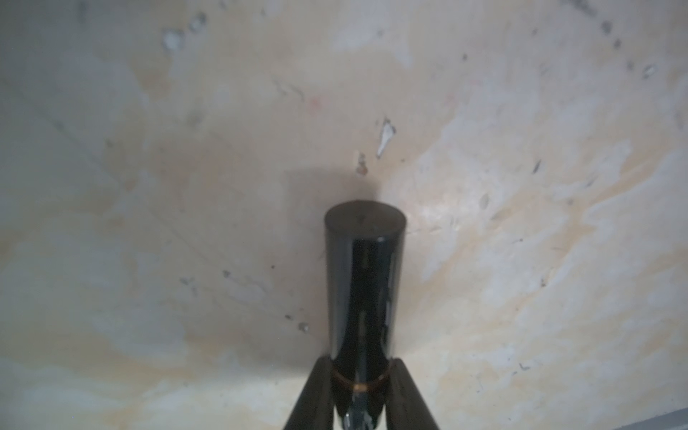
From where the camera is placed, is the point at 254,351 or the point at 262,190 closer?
the point at 262,190

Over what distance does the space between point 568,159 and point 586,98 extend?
1.4 centimetres

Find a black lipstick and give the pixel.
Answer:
(363,279)

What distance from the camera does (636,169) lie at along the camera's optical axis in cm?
7.1

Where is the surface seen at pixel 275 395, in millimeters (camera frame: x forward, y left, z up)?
(95, 31, -62)

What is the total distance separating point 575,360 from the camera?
0.11 meters

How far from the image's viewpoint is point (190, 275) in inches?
2.67

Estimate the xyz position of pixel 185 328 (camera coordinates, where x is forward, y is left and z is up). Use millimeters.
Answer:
(76, 52, -29)

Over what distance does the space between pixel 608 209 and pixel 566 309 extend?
4.1 centimetres

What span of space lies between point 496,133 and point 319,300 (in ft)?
0.22

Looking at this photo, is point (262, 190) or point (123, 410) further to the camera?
point (123, 410)

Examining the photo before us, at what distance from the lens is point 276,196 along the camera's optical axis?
6.1cm

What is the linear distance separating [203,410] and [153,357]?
3.2 cm

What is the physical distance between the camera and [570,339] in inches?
4.11

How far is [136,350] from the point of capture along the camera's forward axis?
77 mm

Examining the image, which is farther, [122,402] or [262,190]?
[122,402]

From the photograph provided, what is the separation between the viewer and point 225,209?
61mm

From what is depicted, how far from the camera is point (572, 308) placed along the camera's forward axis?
0.10 meters
